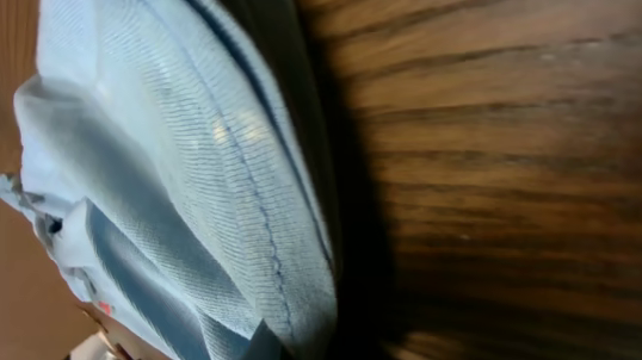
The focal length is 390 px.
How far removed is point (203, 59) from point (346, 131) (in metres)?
0.028

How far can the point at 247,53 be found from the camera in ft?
0.207

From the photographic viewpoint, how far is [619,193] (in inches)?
1.72

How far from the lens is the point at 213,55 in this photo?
2.57 inches

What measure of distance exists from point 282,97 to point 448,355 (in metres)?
0.059

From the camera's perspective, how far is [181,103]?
77mm

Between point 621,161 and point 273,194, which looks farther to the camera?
point 273,194

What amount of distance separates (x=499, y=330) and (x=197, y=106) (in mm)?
67

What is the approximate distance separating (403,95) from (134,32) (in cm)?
5.9

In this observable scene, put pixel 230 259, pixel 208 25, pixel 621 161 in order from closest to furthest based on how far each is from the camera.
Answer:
pixel 621 161
pixel 208 25
pixel 230 259

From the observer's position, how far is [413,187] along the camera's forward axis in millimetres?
62

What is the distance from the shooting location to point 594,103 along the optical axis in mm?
41

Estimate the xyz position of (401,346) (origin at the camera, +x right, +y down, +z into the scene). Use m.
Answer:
(0.017, 0.036, 0.086)

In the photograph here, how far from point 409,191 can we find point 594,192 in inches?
0.97

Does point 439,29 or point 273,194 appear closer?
point 439,29

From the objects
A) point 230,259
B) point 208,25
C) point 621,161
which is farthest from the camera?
point 230,259

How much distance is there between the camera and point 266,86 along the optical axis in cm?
6.4

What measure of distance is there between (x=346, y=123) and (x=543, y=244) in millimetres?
33

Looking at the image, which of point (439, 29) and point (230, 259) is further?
point (230, 259)

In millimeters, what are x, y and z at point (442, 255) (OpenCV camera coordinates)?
(20, 13, 65)

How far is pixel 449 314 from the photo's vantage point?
0.233ft

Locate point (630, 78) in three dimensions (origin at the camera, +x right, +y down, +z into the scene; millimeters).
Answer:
(30, -10, 38)

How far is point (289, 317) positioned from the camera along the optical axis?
76mm
